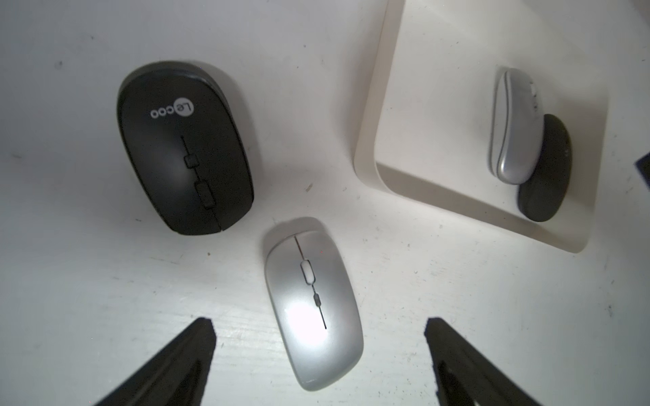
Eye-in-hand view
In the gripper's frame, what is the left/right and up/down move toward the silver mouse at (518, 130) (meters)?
right by 0.190 m and up by 0.044 m
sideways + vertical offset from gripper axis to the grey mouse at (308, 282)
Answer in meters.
left by 0.009 m and down by 0.029 m
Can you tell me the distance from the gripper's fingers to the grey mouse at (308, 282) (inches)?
around 2.4 in
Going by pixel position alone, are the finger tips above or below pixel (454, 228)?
below
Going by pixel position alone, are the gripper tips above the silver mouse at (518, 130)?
no
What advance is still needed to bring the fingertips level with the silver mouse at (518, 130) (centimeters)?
around 16.2 cm
